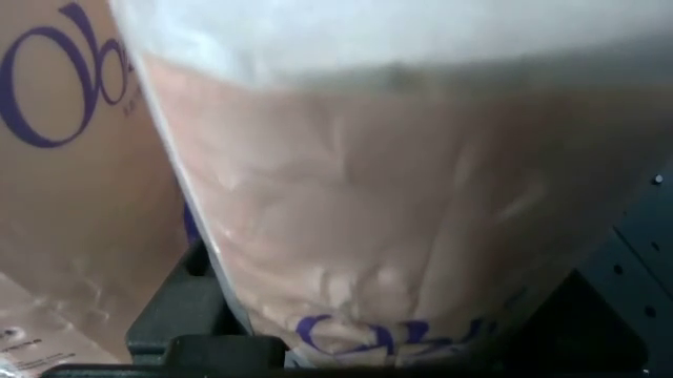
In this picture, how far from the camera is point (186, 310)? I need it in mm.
The depth is 76mm.
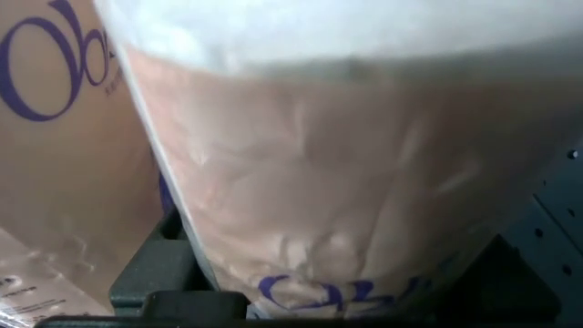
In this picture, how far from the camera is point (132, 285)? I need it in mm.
The depth is 71mm.
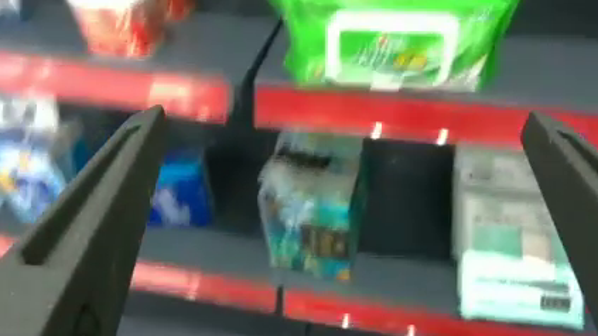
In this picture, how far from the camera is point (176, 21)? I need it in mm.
The depth is 577mm.
